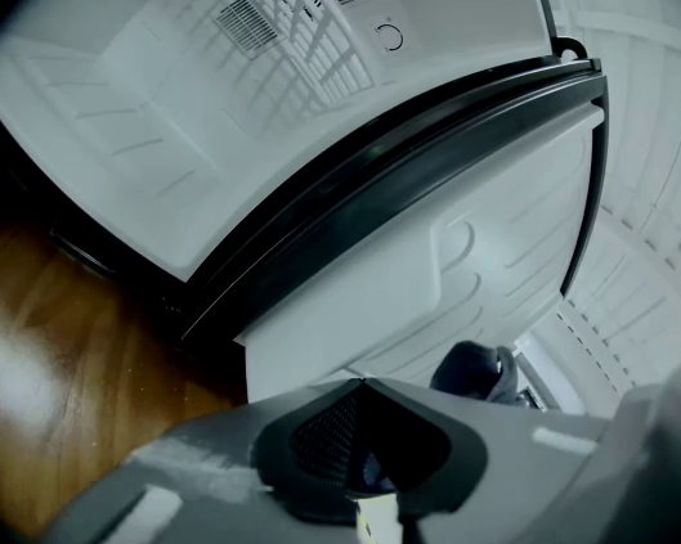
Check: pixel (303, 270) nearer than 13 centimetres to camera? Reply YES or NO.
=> YES
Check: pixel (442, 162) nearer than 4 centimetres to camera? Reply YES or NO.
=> NO
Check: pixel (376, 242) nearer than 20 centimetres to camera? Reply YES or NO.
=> YES
